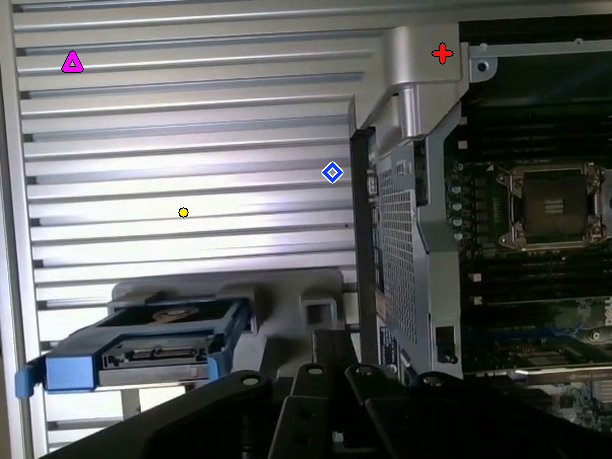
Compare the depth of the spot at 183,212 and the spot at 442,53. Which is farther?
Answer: The spot at 183,212.
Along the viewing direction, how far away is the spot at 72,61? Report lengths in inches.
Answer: Approx. 14.6 inches.
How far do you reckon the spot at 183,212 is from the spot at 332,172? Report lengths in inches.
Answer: Approx. 5.7 inches.
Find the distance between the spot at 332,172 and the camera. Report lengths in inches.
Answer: Approx. 14.8 inches.
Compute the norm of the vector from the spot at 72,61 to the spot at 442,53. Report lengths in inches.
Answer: Approx. 13.4 inches.
